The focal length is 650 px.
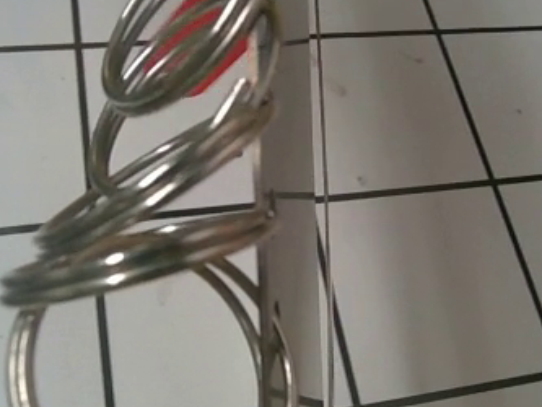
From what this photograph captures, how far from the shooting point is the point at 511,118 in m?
0.35

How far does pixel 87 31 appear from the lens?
0.33 m

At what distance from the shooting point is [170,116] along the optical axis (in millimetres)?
317

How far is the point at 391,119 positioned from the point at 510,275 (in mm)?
99

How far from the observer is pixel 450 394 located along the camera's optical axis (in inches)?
10.83

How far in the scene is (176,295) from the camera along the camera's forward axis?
0.905 ft

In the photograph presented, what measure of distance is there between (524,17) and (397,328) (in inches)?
8.70

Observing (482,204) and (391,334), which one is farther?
(482,204)

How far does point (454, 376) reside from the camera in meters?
0.28

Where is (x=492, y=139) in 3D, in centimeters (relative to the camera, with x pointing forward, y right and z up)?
(34.4, 11.8, 3.4)

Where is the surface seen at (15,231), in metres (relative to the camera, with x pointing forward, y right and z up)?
(0.277, -0.110, -0.012)

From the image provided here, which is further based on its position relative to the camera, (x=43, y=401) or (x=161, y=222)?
(x=161, y=222)

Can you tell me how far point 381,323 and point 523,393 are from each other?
0.229ft

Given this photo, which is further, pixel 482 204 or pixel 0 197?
pixel 482 204

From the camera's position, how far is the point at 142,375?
0.26m

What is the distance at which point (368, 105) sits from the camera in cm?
34.1

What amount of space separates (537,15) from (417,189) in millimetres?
157
